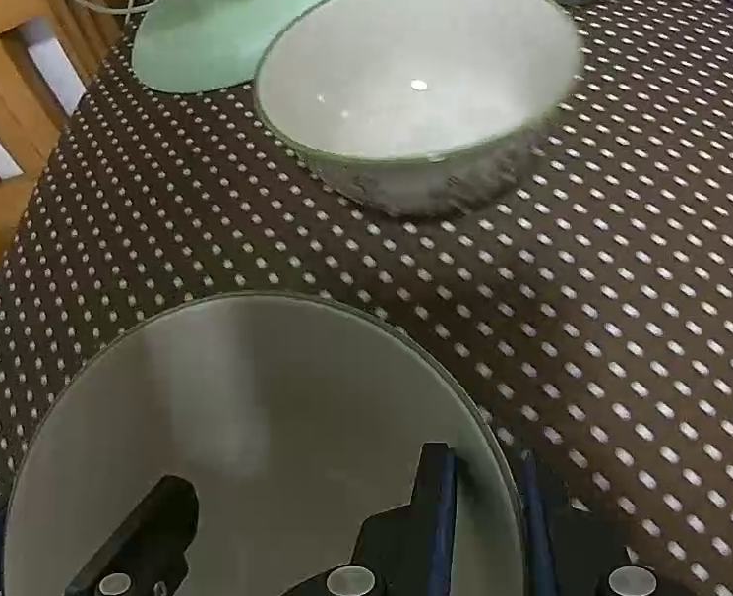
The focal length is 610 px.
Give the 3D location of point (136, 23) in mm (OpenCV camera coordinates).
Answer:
(-193, -216, 427)

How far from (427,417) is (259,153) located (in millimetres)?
221

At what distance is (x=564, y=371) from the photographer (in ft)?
0.692

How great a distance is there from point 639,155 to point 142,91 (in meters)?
0.306

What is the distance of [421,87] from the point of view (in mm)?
261

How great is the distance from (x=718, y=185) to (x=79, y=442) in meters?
0.269

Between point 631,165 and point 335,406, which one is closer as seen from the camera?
point 335,406

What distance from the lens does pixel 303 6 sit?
35.0 centimetres

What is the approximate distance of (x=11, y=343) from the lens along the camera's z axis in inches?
10.99

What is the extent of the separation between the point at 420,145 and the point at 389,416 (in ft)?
0.500

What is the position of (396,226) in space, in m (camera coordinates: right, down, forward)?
(0.012, -0.031, 0.262)

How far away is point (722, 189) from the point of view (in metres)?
0.238

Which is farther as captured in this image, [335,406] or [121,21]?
[121,21]

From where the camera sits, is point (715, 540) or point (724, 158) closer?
point (715, 540)

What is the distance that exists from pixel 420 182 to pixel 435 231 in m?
0.060

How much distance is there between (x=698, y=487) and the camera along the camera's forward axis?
0.177 m

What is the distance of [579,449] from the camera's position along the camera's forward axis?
194mm

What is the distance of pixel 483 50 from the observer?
248 millimetres

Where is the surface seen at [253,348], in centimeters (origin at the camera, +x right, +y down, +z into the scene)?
(-2.7, 1.2, 14.4)

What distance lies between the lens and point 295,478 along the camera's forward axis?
0.510ft

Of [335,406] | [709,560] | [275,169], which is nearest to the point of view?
[335,406]

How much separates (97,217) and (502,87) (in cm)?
22.1

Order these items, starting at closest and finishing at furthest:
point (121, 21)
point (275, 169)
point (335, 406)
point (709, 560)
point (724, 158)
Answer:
point (335, 406), point (709, 560), point (724, 158), point (275, 169), point (121, 21)
